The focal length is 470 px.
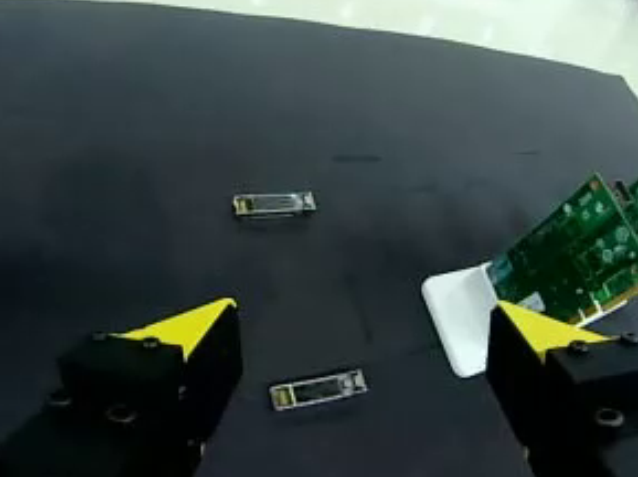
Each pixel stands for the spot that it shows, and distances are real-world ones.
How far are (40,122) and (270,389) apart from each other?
242 mm

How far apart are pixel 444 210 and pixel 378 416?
18.7 centimetres

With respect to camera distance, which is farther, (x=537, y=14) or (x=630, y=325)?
(x=537, y=14)

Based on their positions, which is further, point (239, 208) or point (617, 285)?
point (239, 208)

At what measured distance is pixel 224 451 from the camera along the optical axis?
240 mm

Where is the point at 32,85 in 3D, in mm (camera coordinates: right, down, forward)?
(-230, -104, 302)

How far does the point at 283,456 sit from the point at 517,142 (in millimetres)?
401

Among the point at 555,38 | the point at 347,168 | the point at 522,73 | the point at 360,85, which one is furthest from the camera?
the point at 555,38

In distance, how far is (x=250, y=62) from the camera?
394 millimetres

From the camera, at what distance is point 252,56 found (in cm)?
40.0

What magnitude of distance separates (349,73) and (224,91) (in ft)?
0.441

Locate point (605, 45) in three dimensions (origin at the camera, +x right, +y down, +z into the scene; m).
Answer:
(2.178, -1.387, 2.812)

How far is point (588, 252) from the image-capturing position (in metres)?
0.236

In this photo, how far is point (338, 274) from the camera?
0.322 meters

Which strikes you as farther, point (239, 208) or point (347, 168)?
point (347, 168)

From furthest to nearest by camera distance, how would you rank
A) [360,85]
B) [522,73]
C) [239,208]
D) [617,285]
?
[522,73] > [360,85] > [239,208] > [617,285]

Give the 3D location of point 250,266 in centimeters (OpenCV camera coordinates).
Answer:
(-4.5, 1.9, 30.4)

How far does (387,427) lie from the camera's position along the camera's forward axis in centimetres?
27.7

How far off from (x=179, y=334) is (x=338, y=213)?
253mm

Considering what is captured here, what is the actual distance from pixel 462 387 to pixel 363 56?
338 mm

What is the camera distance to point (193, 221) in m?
0.305

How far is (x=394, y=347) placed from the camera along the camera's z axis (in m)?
0.307

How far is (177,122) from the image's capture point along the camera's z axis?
1.109 ft
